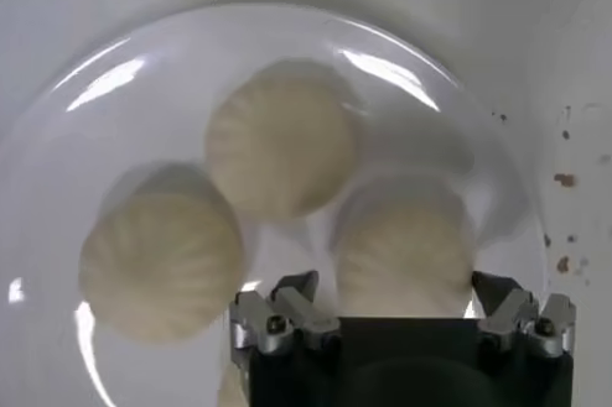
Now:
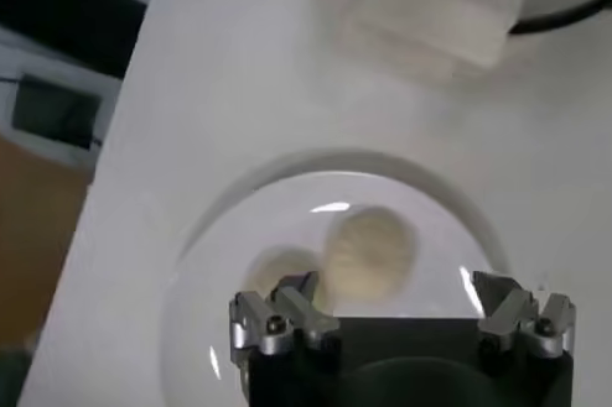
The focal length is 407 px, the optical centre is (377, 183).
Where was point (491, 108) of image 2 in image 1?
out of view
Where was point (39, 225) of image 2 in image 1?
out of view
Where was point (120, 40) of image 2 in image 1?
out of view
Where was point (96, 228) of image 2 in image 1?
out of view
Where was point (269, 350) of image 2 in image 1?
on the gripper
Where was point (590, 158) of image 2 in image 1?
out of view
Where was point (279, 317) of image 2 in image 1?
on the gripper
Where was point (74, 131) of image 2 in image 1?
out of view
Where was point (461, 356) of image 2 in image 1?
on the gripper
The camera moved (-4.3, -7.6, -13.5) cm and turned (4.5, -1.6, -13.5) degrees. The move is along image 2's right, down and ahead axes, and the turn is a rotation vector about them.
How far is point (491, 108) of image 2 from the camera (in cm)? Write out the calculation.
In image 1: out of view, so can't triangulate
Estimated depth ≈ 39.1 cm
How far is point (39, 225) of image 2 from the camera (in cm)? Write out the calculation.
In image 1: out of view, so can't triangulate
Estimated depth ≈ 100.5 cm
